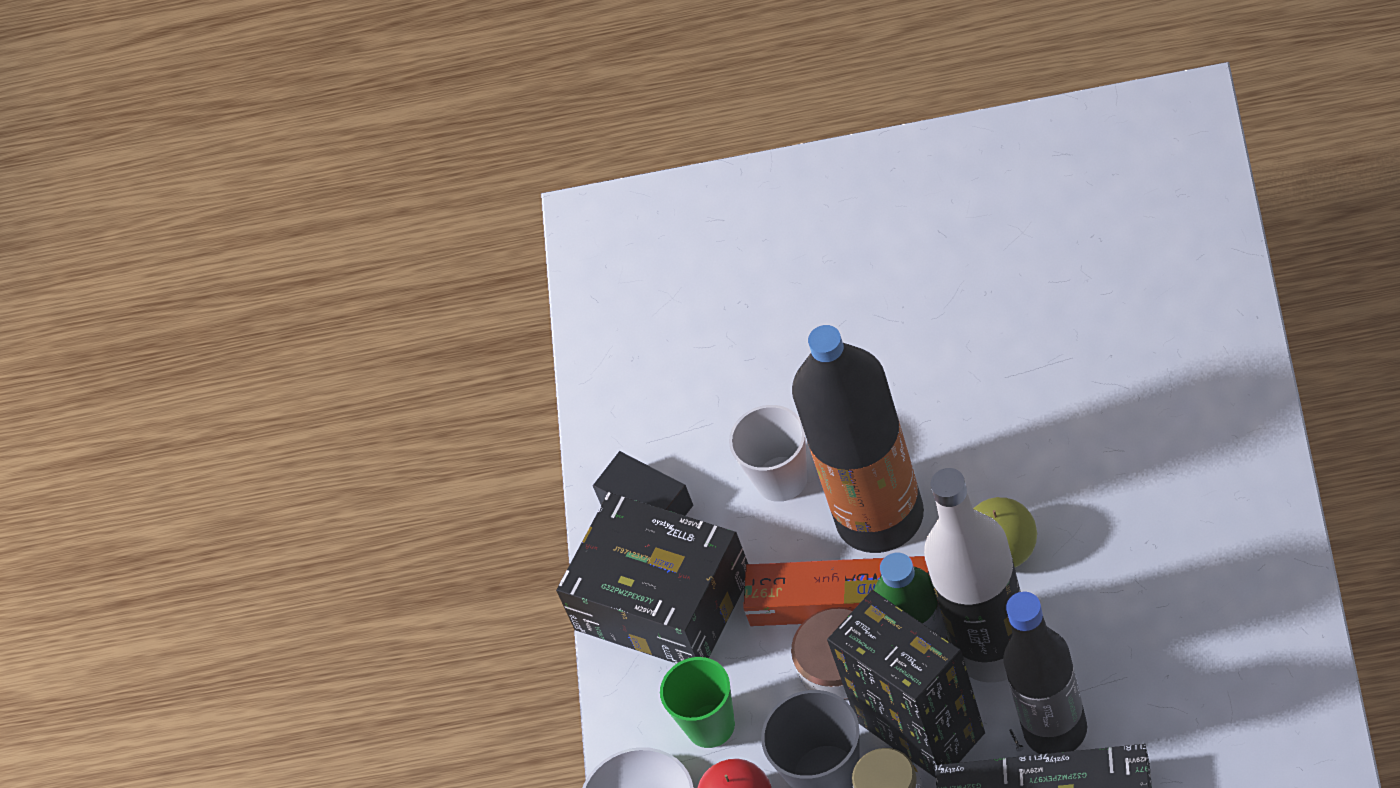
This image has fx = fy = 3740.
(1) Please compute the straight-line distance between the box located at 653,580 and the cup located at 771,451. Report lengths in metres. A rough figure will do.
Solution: Around 0.2 metres.
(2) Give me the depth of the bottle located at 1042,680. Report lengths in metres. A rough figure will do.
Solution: Around 3.3 metres.
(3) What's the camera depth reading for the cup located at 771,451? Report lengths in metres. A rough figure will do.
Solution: Around 3.7 metres.
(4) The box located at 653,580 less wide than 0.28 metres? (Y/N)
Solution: Y.
